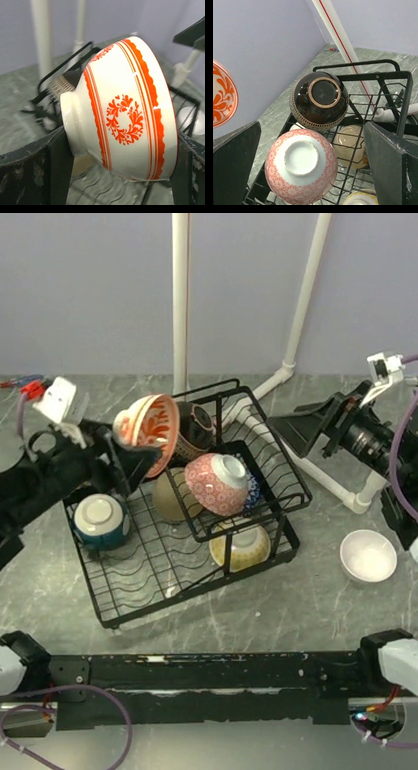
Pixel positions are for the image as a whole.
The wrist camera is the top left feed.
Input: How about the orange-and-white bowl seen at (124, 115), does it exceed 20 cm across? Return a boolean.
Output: False
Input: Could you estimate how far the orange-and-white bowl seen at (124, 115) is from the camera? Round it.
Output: 10 cm, roughly.
